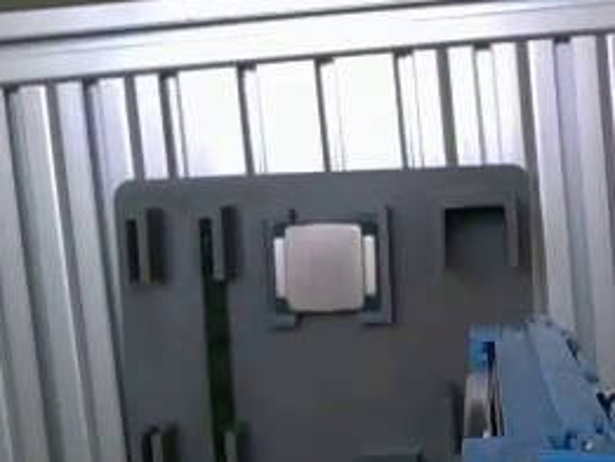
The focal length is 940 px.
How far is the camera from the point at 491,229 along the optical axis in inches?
17.77

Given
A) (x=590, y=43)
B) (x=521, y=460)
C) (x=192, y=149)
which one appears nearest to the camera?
(x=521, y=460)

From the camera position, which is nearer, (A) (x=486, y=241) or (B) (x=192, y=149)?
(A) (x=486, y=241)

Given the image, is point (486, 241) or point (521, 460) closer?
point (521, 460)

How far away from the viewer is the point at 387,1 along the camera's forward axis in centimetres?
46.5

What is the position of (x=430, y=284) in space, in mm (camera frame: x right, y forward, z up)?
(60, 457, -26)

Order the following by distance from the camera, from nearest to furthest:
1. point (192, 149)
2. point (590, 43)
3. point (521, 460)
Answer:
point (521, 460) → point (590, 43) → point (192, 149)

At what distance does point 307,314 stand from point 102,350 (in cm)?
10.7

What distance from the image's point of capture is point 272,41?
0.47 m

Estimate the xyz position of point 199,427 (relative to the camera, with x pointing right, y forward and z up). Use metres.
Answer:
(-0.053, 0.476, -0.098)

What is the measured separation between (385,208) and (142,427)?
0.537 feet

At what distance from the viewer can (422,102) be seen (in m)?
0.46

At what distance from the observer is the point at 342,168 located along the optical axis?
0.47m

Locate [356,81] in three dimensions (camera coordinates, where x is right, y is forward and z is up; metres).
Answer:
(0.025, 0.468, 0.074)

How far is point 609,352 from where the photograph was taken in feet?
1.46

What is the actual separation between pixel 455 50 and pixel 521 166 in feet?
0.22

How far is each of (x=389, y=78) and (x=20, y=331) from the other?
0.23 m

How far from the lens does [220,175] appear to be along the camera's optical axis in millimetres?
478

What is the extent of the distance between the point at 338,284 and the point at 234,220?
6.0cm

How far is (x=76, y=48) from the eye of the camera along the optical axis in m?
0.49

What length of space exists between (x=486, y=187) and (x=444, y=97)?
5.0 cm

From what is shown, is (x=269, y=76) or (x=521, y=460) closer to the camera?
(x=521, y=460)

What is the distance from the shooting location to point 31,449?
1.631ft
